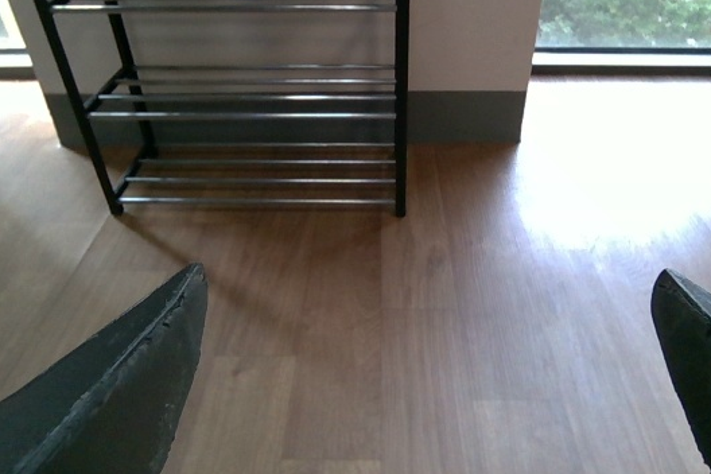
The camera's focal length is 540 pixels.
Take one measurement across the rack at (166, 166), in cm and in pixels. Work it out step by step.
Physical size ~ 53.4 cm
Edge pixels: (42, 24), (408, 24)
Size in the image = 408 - 42 = 366 px
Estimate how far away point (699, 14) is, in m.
1.404
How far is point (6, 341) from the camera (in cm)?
69.3
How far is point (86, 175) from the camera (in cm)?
102.7
